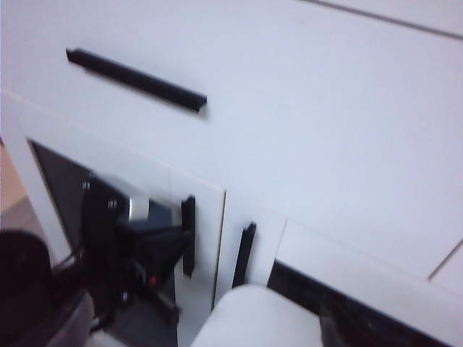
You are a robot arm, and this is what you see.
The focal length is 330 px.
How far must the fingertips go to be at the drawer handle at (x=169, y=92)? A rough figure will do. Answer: The drawer handle at (x=169, y=92) sits 0.22 meters from the gripper's fingertips.
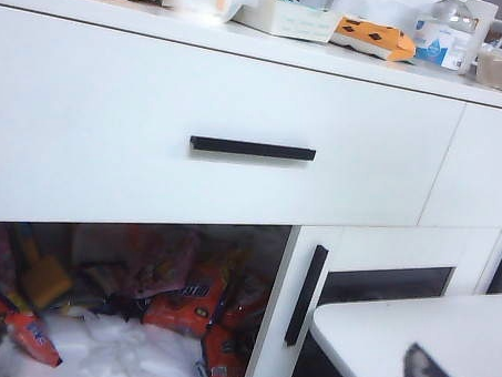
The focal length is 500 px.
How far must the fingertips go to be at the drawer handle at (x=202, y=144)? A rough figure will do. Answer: The drawer handle at (x=202, y=144) sits 0.40 meters from the gripper's fingertips.
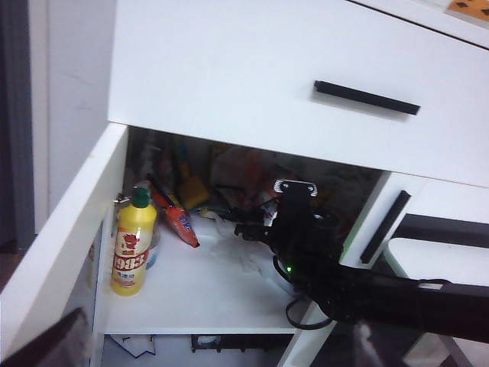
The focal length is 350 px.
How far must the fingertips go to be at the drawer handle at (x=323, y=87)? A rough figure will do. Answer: The drawer handle at (x=323, y=87) sits 0.36 meters from the gripper's fingertips.
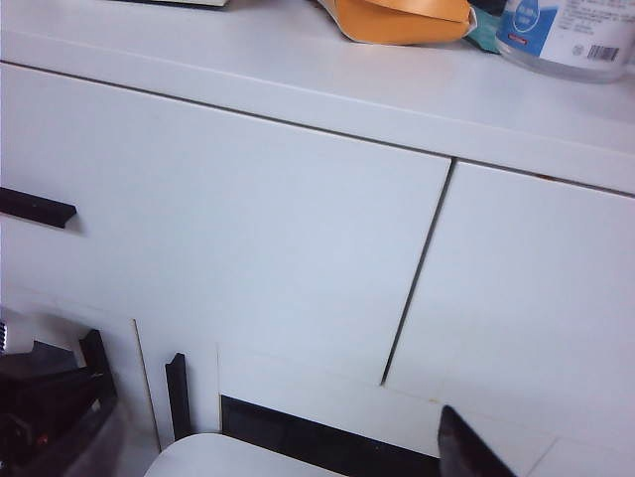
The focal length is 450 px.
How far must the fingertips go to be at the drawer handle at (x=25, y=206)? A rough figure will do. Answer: The drawer handle at (x=25, y=206) sits 0.27 meters from the gripper's fingertips.
